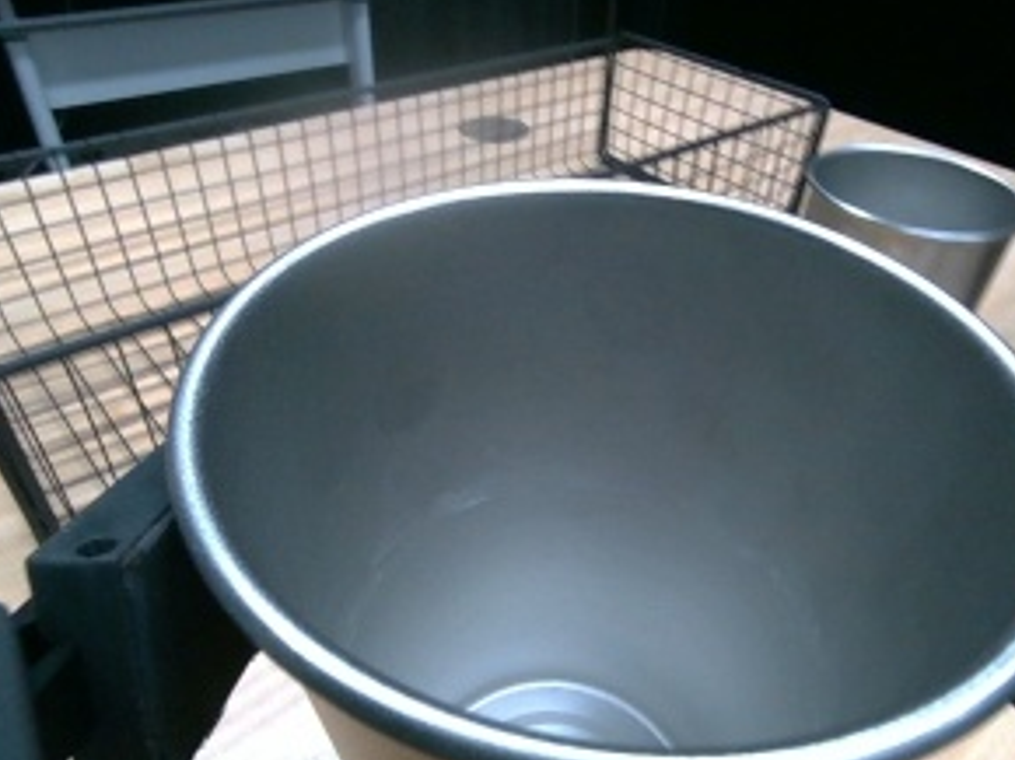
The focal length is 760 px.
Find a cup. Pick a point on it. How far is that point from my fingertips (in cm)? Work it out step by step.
Where the fingertips would meet: at (590, 439), depth ~ 11.2 cm
Cup: at (922, 204), depth ~ 30.6 cm
Forward = object depth - fingertip depth = 30.6 - 11.2 = 19.4 cm
Right of the fingertips ~ 15.4 cm
Down from the fingertips ~ -8.4 cm
Total distance = sqrt(forward**2 + right**2 + down**2) = sqrt(19.4**2 + 15.4**2 + (-8.4)**2) = 26.2 cm
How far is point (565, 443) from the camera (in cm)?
11.8
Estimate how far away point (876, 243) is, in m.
0.260
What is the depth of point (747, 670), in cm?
11.2
